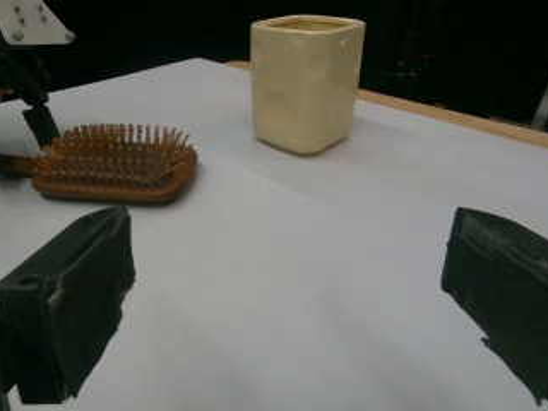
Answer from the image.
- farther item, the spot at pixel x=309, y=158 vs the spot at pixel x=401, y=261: spot at pixel x=309, y=158
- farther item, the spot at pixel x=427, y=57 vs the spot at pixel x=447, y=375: spot at pixel x=427, y=57
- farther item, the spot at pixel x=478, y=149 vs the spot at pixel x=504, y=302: spot at pixel x=478, y=149
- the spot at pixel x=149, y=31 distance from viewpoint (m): 1.106
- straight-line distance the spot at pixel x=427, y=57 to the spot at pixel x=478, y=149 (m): 1.713
